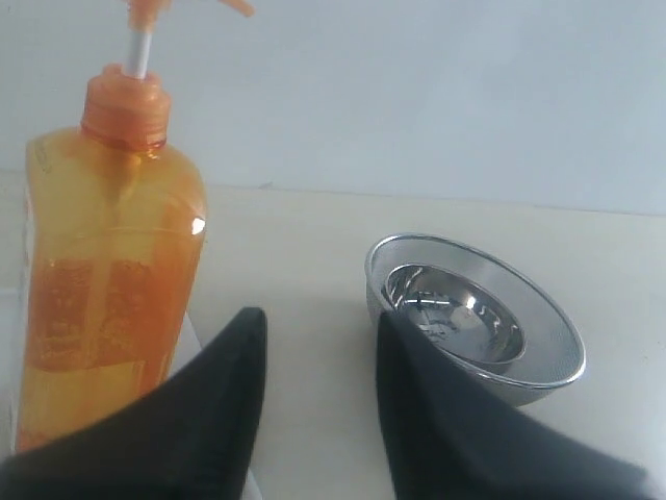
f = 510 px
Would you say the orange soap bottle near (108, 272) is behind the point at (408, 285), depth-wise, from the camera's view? nope
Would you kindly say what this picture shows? The picture shows a dark two-fingered gripper in front of an orange pump bottle and a metal strainer holding a shiny bowl on a pale surface.
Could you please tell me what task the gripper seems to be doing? Possibly approaching objects to pick up
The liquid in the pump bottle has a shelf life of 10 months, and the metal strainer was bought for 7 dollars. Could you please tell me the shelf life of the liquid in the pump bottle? The liquid in the pump bottle has a shelf life of 10 months.
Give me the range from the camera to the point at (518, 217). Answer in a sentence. Relative to the camera, the point at (518, 217) sits at a depth of 94.8 cm.
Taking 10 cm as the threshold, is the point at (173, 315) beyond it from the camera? yep
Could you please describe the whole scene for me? A translucent orange pump bottle, partly filled with liquid, stands on the left of a pale surface. To the right, a metal mesh strainer rests at a tilt with a shiny metal bowl inside it. Two dark gripper fingers reach in from the bottom, and a plain pale wall is behind.
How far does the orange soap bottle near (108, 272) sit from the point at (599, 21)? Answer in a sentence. The 3D distance between the point at (599, 21) and the orange soap bottle near (108, 272) comes to 81.2 cm.
